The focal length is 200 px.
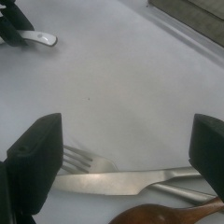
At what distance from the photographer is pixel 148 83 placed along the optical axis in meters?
0.226

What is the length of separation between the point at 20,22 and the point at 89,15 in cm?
9.4

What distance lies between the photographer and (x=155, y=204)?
0.163 metres

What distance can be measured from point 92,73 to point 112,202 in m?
0.141

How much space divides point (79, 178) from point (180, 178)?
3.42 inches

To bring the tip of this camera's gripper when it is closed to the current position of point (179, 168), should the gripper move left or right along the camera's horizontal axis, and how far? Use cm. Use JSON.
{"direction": "right", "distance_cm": 5.3}

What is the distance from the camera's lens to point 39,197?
6.9cm

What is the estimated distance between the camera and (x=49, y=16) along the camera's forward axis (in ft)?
0.957

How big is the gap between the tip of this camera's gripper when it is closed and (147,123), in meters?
0.098

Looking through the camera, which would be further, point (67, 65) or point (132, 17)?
point (132, 17)

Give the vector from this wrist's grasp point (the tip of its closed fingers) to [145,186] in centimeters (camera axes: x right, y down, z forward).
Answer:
(2.1, 5.6, 5.9)

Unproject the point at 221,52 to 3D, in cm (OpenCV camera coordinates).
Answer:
(12.6, -6.8, 23.5)

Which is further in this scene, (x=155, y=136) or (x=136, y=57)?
(x=136, y=57)

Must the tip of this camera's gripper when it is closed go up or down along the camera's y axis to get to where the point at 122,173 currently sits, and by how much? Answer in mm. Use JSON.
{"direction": "down", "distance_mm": 48}

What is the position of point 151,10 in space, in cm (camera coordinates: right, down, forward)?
(5.4, -13.8, 27.6)

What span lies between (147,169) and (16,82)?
0.182m

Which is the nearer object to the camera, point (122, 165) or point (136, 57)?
point (122, 165)

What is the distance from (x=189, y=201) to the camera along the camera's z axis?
16.9 cm

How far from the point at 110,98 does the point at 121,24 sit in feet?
0.370

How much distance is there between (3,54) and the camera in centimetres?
26.7

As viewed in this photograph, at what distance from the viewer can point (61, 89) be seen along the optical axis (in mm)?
234

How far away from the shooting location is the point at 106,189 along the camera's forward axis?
0.564ft

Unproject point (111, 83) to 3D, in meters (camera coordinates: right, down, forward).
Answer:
(-0.001, -0.032, 0.231)

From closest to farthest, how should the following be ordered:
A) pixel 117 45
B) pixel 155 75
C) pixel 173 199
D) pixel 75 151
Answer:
pixel 173 199
pixel 75 151
pixel 155 75
pixel 117 45

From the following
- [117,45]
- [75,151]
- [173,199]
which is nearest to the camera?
[173,199]

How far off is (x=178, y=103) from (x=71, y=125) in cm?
11.4

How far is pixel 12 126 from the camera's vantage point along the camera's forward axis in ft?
0.717
